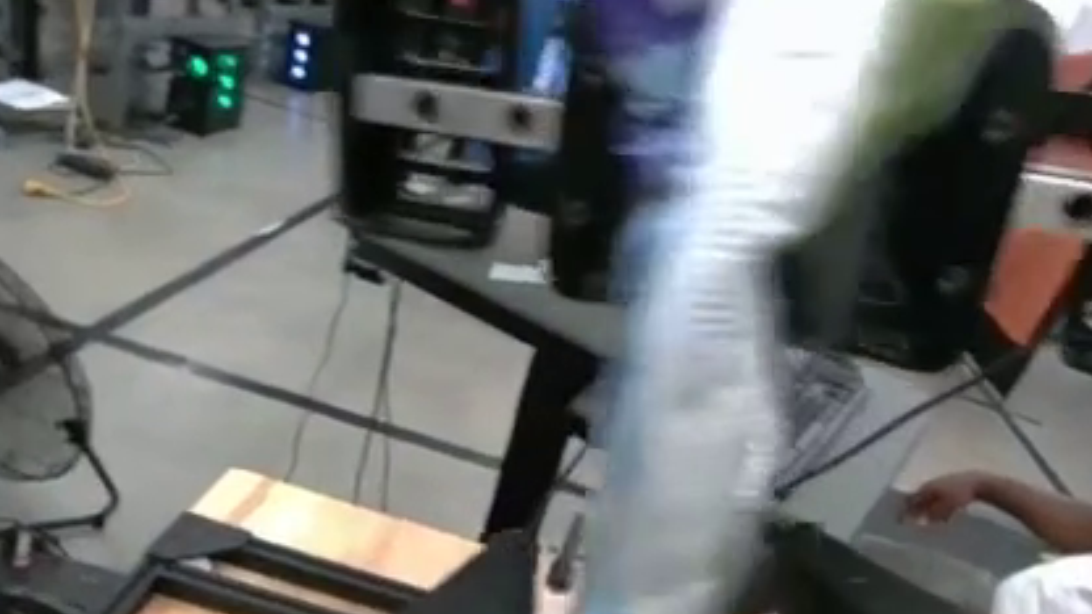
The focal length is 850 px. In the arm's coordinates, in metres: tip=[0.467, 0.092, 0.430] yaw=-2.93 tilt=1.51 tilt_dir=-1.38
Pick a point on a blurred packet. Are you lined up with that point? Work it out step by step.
Blurred packet: pixel (696, 423)
Where the gripper would land if lowered straight down: (649, 553)
Gap right in the picture ≈ -0.005 m, after correcting for the viewing angle (in raw pixels, the point is right of the landing spot)
Gap up in the picture ≈ -0.015 m, after correcting for the viewing angle (in raw pixels, the point is above the landing spot)
Picture right, in the arm's axes = (cos(yaw), sin(yaw)) = (cos(-2.93), sin(-2.93)) = (-0.978, -0.210)
Picture up, in the arm's axes = (-sin(yaw), cos(yaw)) = (0.210, -0.978)
Move = gap right × picture right + gap up × picture up = -0.005 × (-0.978, -0.210) + (-0.015) × (0.210, -0.978) = (0.002, 0.016) m
New position = tip + move = (0.467, 0.092) + (0.002, 0.016) = (0.469, 0.108) m
Length of the move = √(0.002² + 0.016²) = 0.016 m
Lined up (within 0.02 m)? 0.016 < 0.02, so yes
